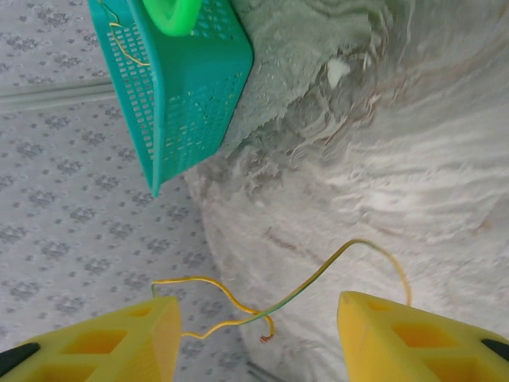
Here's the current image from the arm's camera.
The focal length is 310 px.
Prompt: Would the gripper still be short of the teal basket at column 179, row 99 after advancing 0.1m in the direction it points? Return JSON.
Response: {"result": true}

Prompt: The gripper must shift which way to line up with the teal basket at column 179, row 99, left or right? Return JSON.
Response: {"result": "left"}

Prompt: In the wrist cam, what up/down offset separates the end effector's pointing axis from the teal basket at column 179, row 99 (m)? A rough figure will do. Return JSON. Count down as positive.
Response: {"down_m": -0.03}

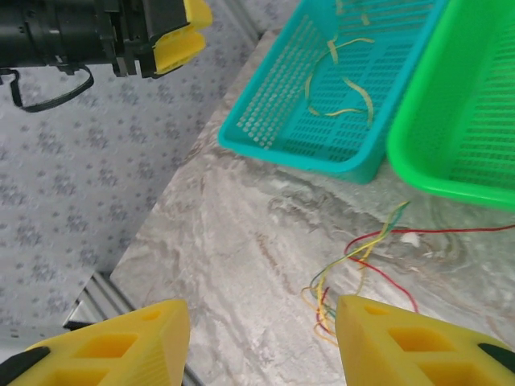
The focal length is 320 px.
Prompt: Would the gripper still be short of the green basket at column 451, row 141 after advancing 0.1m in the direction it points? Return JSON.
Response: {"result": true}

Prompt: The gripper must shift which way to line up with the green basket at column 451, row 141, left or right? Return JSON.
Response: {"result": "right"}

